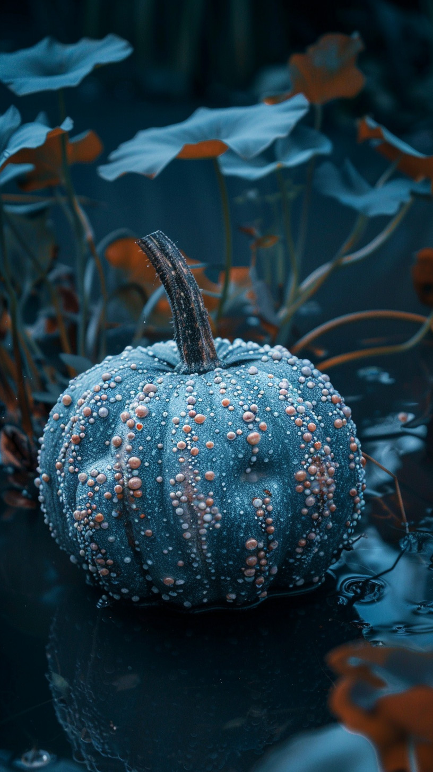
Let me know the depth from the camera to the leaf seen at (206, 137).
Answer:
about 81.0 centimeters
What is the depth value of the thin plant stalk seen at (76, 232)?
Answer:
about 92.1 centimeters
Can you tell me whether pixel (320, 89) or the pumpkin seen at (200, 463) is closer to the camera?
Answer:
the pumpkin seen at (200, 463)
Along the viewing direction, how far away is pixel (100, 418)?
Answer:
about 68.7 centimeters
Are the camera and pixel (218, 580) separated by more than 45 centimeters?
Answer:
yes
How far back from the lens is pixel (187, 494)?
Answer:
about 65.1 centimeters
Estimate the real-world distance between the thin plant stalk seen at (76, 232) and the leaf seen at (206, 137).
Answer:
about 17.5 centimeters
